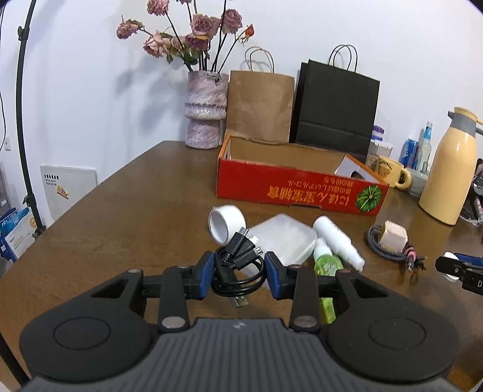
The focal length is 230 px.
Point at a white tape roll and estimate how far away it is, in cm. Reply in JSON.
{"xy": [225, 223], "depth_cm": 26.8}
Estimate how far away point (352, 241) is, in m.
0.31
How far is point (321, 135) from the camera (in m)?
0.63
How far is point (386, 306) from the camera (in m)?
0.06
